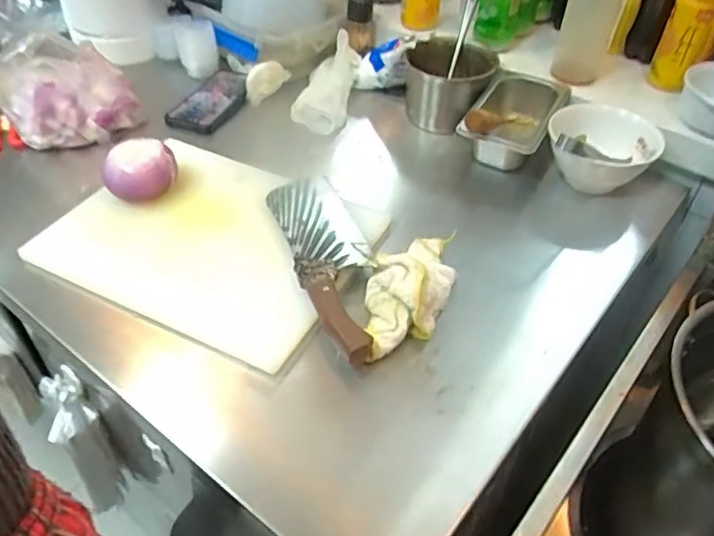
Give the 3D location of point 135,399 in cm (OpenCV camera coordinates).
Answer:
(-21.4, 12.7, 59.2)

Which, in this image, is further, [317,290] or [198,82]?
[198,82]

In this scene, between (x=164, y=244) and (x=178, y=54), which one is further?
(x=178, y=54)

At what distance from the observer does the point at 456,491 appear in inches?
20.19

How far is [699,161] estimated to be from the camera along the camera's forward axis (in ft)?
2.65

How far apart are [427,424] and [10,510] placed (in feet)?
1.33

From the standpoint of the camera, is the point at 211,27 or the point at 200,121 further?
the point at 211,27

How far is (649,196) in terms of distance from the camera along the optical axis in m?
0.85

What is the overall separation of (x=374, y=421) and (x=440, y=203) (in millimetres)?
385

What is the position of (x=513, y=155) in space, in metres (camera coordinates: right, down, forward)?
(0.207, -0.149, 0.811)

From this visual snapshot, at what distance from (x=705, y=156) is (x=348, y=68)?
0.54m

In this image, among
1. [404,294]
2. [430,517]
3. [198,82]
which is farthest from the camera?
[198,82]

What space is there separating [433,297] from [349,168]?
1.142ft

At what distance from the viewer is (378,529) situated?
49.5 centimetres

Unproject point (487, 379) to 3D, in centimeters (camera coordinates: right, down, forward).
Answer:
(12.6, 10.7, 59.2)

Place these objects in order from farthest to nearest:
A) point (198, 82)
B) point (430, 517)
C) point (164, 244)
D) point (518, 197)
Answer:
point (198, 82) → point (518, 197) → point (164, 244) → point (430, 517)

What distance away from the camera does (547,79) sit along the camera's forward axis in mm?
883

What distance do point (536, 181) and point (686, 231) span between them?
0.803ft

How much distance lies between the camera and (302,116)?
956mm

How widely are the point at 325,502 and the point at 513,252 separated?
370mm

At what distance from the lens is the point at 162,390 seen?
0.60 metres

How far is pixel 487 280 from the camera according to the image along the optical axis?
69.9 centimetres

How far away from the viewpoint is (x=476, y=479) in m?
0.52
